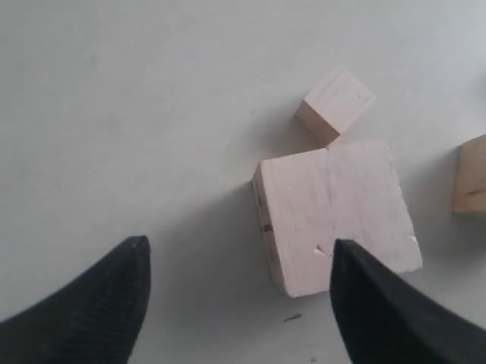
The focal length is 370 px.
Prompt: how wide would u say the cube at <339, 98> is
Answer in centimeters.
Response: Probably around 5.3 centimeters.

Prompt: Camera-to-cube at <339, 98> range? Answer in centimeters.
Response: It's 28.1 centimeters away.

